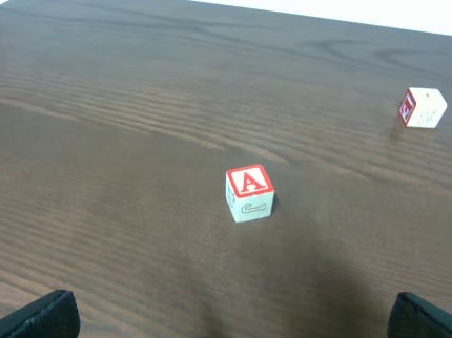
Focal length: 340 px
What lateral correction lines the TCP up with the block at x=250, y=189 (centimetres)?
right: 1.5 centimetres
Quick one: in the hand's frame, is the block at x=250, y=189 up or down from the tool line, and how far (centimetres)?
down: 3.9 centimetres
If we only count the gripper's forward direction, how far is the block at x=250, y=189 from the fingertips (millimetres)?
156 millimetres
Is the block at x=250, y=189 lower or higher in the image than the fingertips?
higher
